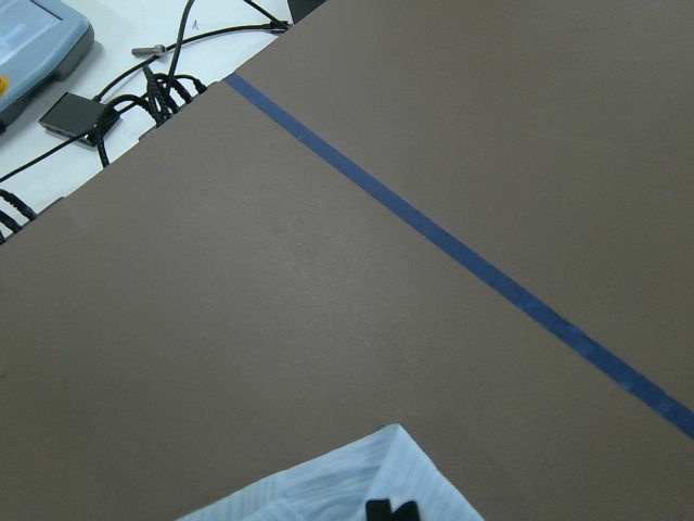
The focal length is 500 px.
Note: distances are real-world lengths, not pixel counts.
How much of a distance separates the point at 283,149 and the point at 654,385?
0.234 m

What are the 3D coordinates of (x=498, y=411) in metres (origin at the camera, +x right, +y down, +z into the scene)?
(0.066, 0.067, 0.221)

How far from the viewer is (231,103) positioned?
34.2 cm

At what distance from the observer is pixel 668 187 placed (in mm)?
262

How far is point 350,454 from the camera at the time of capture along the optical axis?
0.715ft

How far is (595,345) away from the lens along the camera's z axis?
22.9 cm

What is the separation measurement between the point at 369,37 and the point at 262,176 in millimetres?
133

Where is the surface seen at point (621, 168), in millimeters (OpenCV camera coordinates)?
(148, -49, 272)

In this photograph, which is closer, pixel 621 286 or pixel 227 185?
pixel 621 286

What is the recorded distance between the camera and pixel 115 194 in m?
0.317

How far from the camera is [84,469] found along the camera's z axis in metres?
0.236

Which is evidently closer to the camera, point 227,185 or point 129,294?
point 129,294

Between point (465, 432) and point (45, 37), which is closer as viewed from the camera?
point (465, 432)

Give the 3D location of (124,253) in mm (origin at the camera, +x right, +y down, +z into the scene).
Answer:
(-132, -3, 294)

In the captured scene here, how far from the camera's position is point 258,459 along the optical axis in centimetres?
22.7

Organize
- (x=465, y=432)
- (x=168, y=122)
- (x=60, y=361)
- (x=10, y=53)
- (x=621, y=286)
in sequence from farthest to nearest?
(x=10, y=53) → (x=168, y=122) → (x=60, y=361) → (x=621, y=286) → (x=465, y=432)

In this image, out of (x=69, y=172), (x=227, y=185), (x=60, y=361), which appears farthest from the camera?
(x=69, y=172)

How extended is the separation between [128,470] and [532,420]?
185 mm

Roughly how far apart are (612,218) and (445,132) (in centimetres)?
10.5

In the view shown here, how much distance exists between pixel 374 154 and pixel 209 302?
12.9 centimetres

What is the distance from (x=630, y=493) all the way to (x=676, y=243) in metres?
0.122

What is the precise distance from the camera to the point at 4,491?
237 millimetres

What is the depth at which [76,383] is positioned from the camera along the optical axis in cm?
25.9
